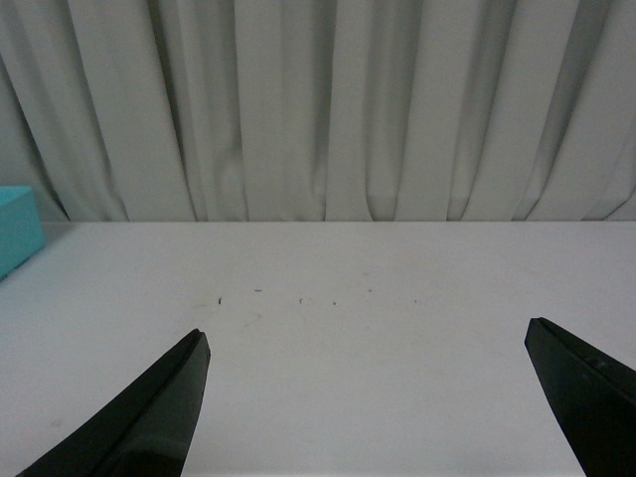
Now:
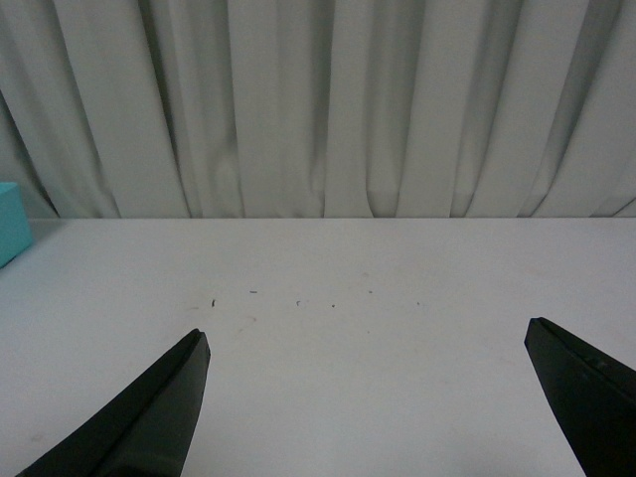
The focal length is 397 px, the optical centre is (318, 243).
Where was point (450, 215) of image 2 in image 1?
[447, 218]
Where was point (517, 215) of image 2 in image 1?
[511, 218]
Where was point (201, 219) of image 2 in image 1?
[206, 222]
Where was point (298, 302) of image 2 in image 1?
[301, 300]
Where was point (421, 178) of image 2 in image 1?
[419, 182]
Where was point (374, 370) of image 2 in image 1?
[373, 363]
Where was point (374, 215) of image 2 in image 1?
[373, 218]
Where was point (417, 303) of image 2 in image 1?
[415, 301]
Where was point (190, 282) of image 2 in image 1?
[196, 282]
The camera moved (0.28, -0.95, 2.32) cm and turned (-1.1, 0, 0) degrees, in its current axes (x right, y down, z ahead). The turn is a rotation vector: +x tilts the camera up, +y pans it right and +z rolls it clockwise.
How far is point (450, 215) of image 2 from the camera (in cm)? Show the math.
Match in image 1: (447, 218)
Lens distortion: small
Corrected for the turn = (447, 218) rotated by (1.1, 0, 0) degrees = (447, 210)
Parallax in y = 210 - 215 = -5 px, too small to triangulate
Depth by eye ≈ 68.2 cm
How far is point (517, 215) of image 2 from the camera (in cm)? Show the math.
Match in image 1: (511, 218)
Lens distortion: small
Corrected for the turn = (511, 218) rotated by (1.1, 0, 0) degrees = (511, 210)
Parallax in x = 511 - 517 = -6 px, too small to triangulate
Depth by eye ≈ 67.6 cm
